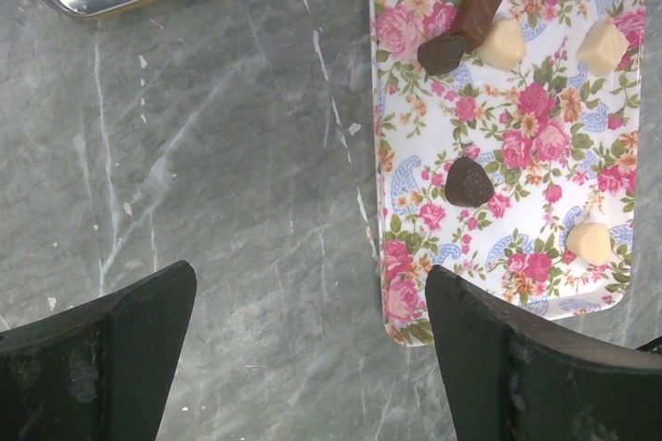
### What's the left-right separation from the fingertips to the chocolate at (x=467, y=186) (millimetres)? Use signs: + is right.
100

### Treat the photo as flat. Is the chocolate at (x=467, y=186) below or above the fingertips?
above

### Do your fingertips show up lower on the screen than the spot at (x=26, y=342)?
no

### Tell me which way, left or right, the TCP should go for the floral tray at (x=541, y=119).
right

